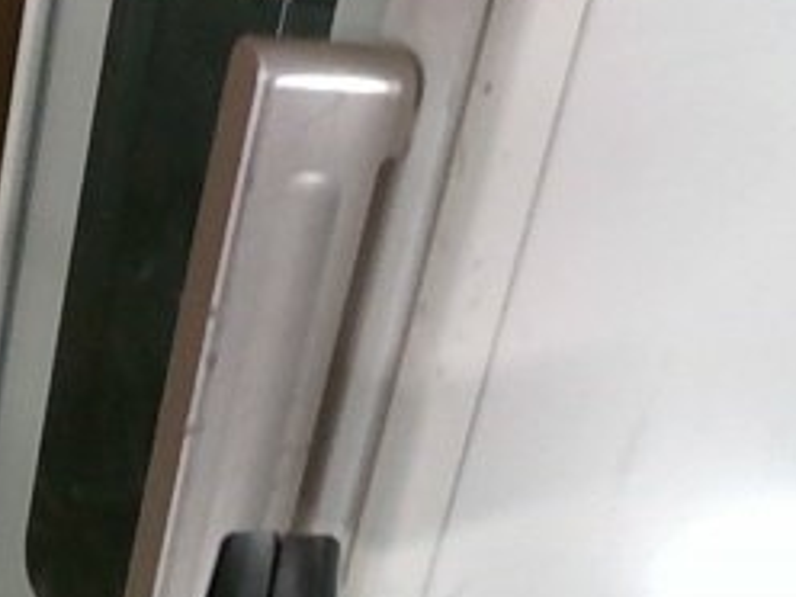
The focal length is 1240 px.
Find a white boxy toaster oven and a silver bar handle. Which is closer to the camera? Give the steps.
White boxy toaster oven: pixel (778, 126), depth ≈ 21.4 cm
Silver bar handle: pixel (284, 319), depth ≈ 18.8 cm
Compare the depths: 18.8 < 21.4
Closer: silver bar handle
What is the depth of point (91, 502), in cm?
29.1
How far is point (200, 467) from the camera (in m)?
0.191
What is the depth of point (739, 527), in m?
0.259
